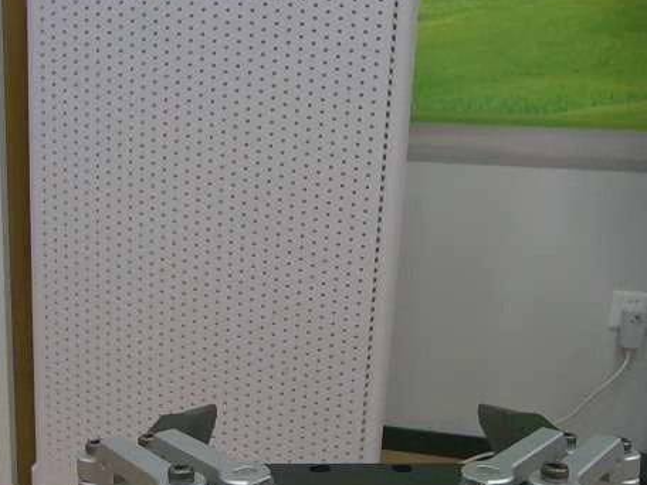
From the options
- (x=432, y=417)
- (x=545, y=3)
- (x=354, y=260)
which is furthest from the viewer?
(x=432, y=417)

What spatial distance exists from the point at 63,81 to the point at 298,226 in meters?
0.40

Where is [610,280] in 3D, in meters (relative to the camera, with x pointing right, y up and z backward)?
(0.628, -0.083, -1.218)

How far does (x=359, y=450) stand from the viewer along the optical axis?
31.11 inches

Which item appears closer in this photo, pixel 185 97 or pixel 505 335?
pixel 185 97

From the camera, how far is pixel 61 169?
822mm

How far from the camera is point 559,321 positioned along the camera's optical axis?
124.1 cm

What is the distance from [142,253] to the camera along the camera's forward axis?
81.2 cm

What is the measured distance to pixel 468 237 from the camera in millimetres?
1259

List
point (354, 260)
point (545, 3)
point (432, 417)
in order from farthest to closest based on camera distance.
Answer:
point (432, 417), point (545, 3), point (354, 260)

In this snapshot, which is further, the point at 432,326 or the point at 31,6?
the point at 432,326

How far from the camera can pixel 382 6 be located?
0.74 meters

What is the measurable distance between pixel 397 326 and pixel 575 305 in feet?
1.30

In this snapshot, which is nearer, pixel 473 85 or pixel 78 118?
pixel 78 118

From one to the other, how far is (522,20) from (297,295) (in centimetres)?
82.6

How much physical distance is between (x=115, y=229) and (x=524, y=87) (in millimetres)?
891

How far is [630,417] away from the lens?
1229 millimetres

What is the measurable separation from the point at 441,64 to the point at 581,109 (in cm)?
30.9

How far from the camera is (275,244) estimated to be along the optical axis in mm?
783

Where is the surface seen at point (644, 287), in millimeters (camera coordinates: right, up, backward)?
(698, -98, -1208)

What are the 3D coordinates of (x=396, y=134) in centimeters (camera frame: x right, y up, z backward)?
(9.7, 14.4, -76.0)

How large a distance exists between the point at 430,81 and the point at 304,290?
0.68 metres

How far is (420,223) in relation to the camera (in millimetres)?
1273
